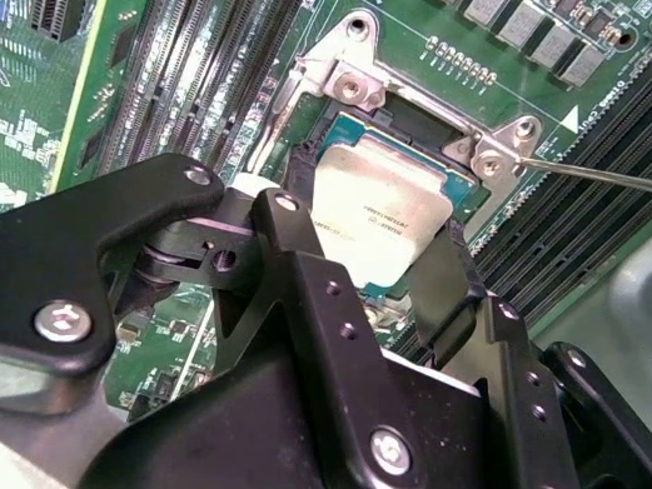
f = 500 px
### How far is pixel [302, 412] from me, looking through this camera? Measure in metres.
The depth is 0.069 m.

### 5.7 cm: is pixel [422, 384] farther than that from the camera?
yes

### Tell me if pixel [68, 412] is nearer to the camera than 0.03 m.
no

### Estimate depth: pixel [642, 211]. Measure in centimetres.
Close to 15.4 cm.

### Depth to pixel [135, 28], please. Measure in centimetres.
Roughly 12.0 cm from the viewpoint.

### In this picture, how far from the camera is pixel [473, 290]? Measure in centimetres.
About 12.2 cm.

